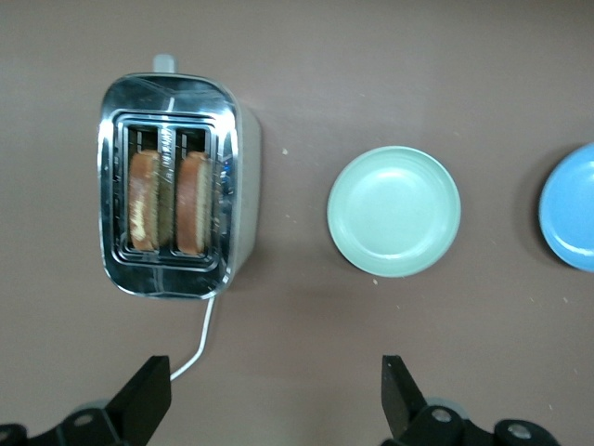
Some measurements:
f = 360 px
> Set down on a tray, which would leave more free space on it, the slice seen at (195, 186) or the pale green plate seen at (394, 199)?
the slice
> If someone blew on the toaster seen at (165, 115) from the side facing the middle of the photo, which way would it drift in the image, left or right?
left
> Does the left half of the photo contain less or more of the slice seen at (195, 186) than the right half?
more
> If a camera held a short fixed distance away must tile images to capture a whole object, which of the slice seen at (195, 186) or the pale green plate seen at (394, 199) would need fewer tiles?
the slice
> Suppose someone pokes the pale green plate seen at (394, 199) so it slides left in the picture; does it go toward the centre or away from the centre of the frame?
toward the centre
